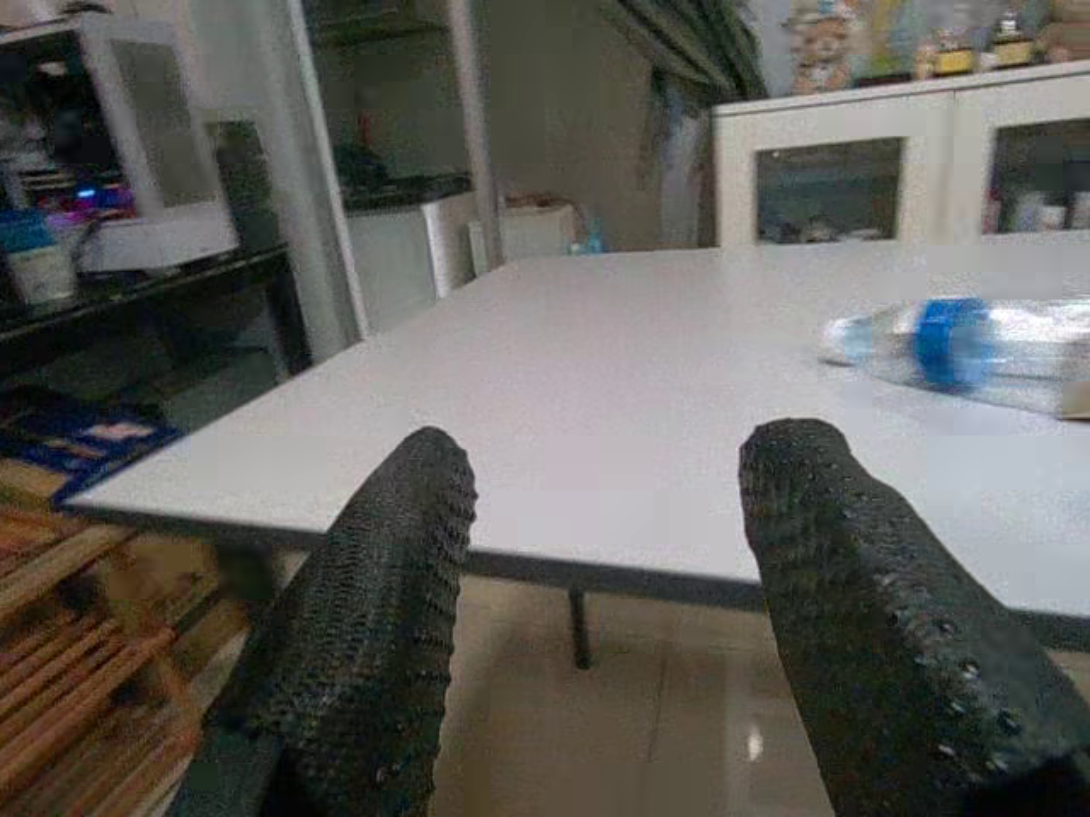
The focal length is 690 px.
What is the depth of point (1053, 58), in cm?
121.9
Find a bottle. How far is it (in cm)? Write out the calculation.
Position in the image: (1005, 353)
Edges: (955, 394), (957, 298)
Span in the image = √((957 − 955)² + (394 − 298)²) = 96 px
Real span ≈ 5.6 cm
Distance = focal length × real span / span in the image = 690 × 5.6 / 96 = 40.2 cm
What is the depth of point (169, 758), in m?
1.002
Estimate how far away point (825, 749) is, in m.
0.074
